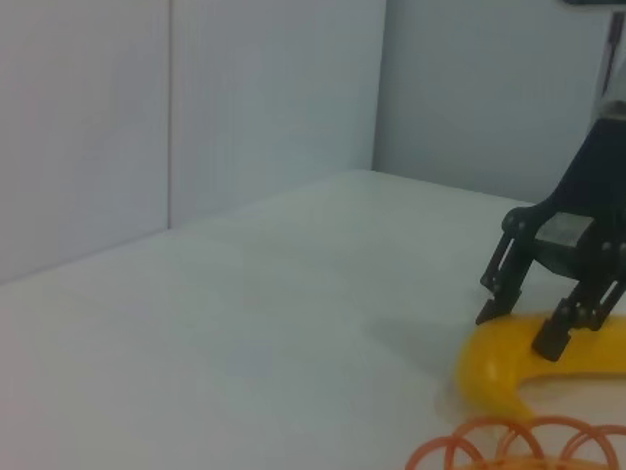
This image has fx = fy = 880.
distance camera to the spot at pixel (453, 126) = 100.3 centimetres
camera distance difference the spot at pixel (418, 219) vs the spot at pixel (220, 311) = 26.1 centimetres
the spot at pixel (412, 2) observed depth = 99.4 centimetres
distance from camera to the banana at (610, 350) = 52.4 centimetres
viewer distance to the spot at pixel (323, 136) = 93.6 centimetres
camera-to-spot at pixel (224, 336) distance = 55.6 centimetres
